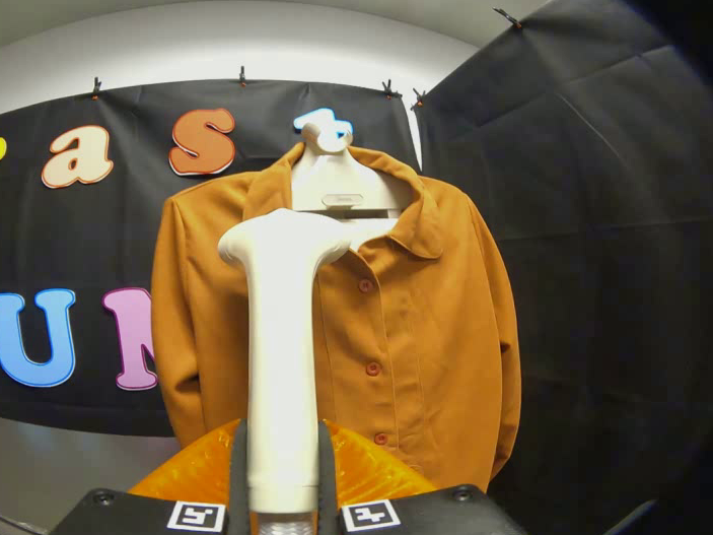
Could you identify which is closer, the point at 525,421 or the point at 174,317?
the point at 174,317

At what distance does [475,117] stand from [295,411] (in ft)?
3.449

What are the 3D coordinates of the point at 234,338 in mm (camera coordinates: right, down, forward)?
(-109, 75, 281)

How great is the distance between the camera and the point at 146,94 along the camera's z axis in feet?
2.439

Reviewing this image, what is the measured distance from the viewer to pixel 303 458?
9.9 centimetres

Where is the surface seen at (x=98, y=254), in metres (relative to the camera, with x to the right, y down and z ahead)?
(-0.651, -0.046, 0.665)

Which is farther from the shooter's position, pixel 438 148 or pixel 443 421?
pixel 438 148

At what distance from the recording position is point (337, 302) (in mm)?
328

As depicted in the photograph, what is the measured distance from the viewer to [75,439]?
30.8 centimetres

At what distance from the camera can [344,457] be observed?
0.098 meters

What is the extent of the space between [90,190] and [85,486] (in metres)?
0.828

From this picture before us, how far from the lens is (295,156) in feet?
1.222

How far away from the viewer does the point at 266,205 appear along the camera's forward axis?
312mm

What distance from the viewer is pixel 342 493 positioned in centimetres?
7.6

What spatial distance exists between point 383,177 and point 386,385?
0.270m

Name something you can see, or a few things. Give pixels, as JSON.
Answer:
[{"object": "flat grey tabletop", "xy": [34, 467]}, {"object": "white plastic hanger stand", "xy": [338, 178]}]

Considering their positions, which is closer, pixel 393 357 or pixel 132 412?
pixel 393 357

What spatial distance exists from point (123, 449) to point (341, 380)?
35.5 cm
